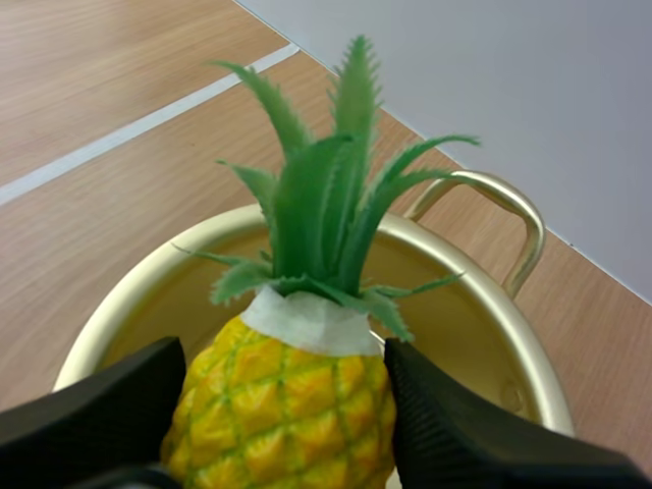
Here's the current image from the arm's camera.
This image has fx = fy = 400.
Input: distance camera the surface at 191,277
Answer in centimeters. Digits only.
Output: 14.5
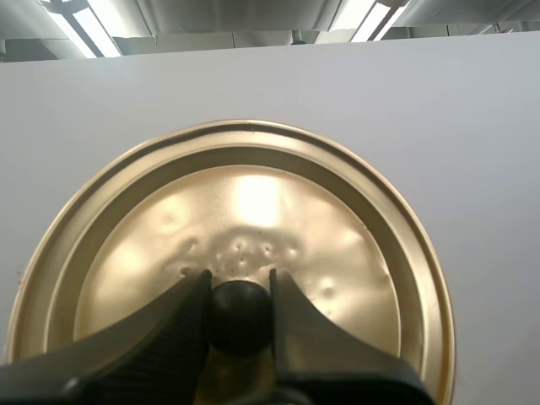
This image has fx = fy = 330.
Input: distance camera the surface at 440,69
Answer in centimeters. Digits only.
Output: 42.0
